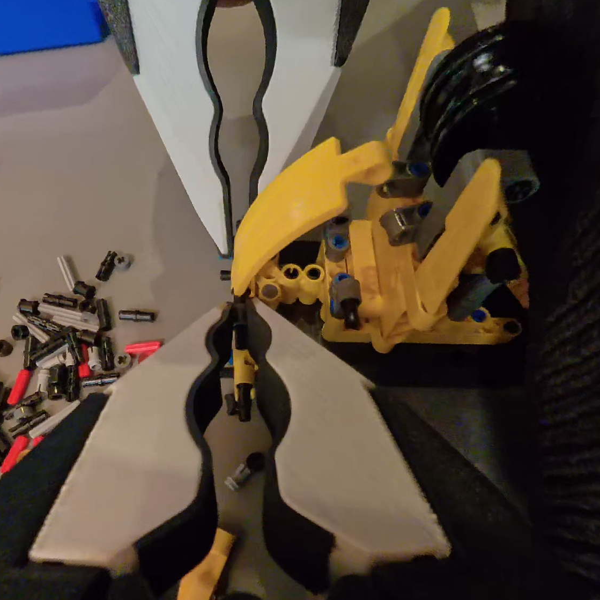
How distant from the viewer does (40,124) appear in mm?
262

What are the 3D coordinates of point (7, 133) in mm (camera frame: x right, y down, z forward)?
(-183, -101, 257)

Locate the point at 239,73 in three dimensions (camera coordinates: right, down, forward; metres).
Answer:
(-0.044, -0.143, 0.297)

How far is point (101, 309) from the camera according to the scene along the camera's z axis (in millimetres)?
191

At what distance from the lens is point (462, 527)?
0.068 m

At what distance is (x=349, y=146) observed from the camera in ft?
0.873

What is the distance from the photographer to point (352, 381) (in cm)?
10.0

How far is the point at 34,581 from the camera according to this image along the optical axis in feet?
0.167

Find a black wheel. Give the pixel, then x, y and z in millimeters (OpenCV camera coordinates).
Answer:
[471, 102], at (34, -41, 105)

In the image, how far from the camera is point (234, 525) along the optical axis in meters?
0.152

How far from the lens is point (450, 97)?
110mm
